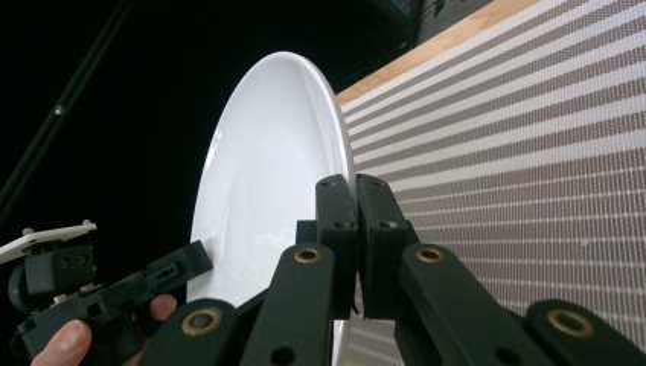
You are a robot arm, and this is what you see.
Operator: Length of the straight line joining point (512, 38) and point (421, 260)?
A. 11.2 in
B. 23.6 in
Robot: A
Operator: From the camera, how far is point (421, 260)?
A. 1.3 in
B. 10.6 in
C. 5.3 in
D. 2.7 in
Robot: D
Operator: Compute the depth of point (351, 70) in camera coordinates.
A. 25.7 in
B. 55.2 in
Robot: B
Operator: Depth to point (512, 38), please.
A. 3.3 in
B. 6.0 in
C. 1.8 in
D. 10.8 in
Robot: D
